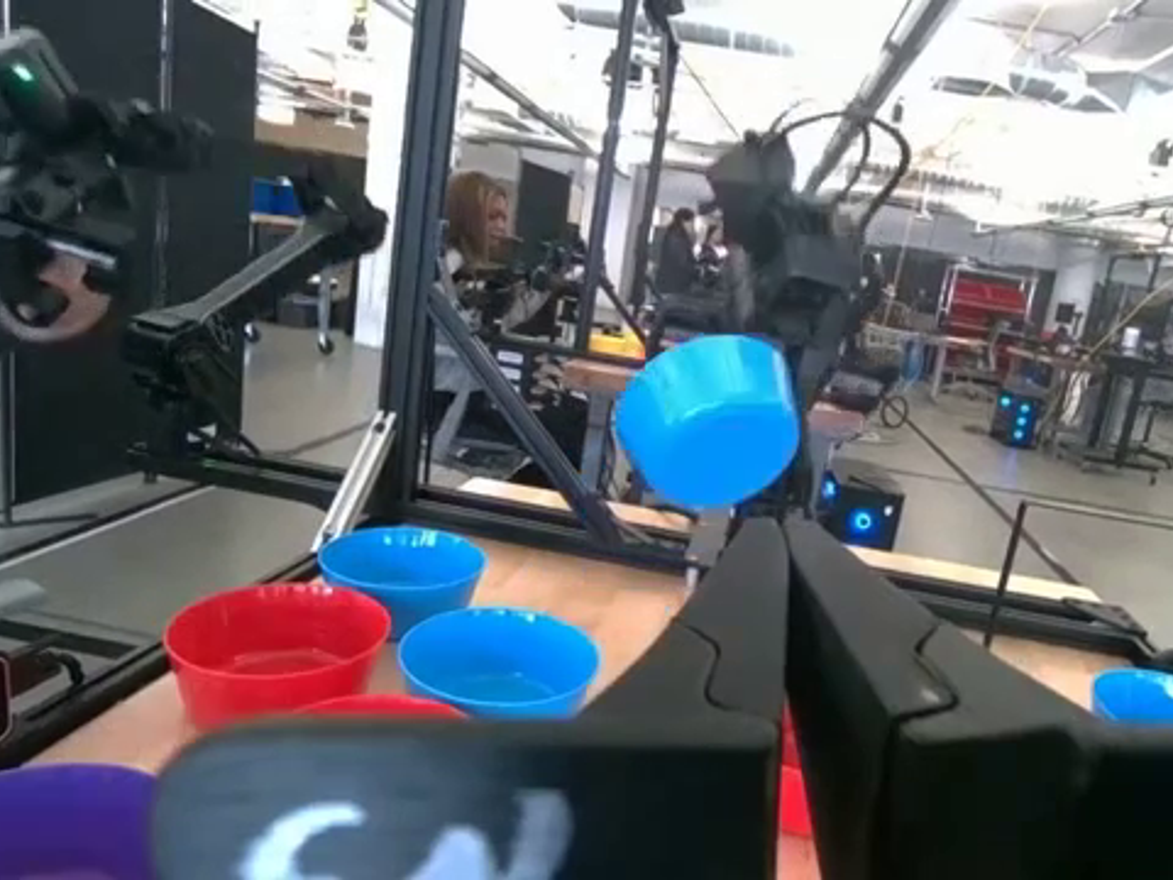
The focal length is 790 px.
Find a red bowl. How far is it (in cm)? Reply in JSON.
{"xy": [272, 644], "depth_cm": 49.7}
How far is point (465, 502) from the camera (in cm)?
80.2
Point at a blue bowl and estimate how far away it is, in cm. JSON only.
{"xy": [499, 661], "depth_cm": 52.2}
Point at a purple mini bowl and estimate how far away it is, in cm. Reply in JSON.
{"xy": [50, 820], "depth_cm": 31.1}
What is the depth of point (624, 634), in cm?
61.3
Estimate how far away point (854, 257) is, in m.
0.566
